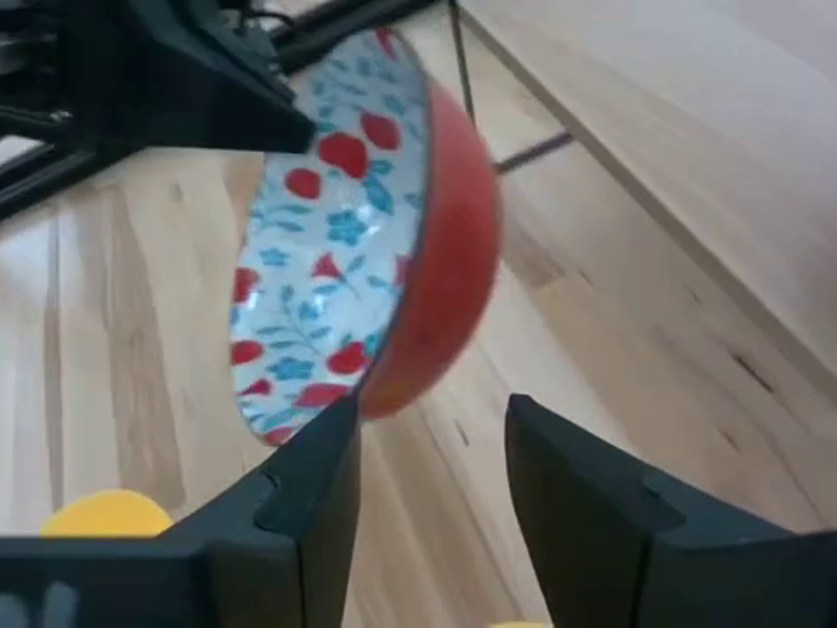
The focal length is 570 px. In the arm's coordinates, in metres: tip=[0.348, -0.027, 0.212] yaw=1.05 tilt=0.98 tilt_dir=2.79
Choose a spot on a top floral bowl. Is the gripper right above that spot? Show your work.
Top floral bowl: pixel (368, 259)
Where the gripper would land: (507, 595)
Offset right in the image ≈ -0.025 m
Offset up in the image ≈ 0.082 m
Image right, in the arm's axes = (cos(yaw), sin(yaw)) = (cos(1.05), sin(1.05)) = (0.498, 0.867)
Image up, in the arm's axes = (-sin(yaw), cos(yaw)) = (-0.867, 0.498)
Move = offset right × image right + offset up × image up = -0.025 × (0.498, 0.867) + 0.082 × (-0.867, 0.498) = (-0.084, 0.019) m
Goal = tip + move = (0.348, -0.027) + (-0.084, 0.019) = (0.264, -0.008) m
Length of the move = √((-0.084)² + 0.019²) = 0.086 m
Lined up (within 0.02 m)? 0.086 ≥ 0.02, so no
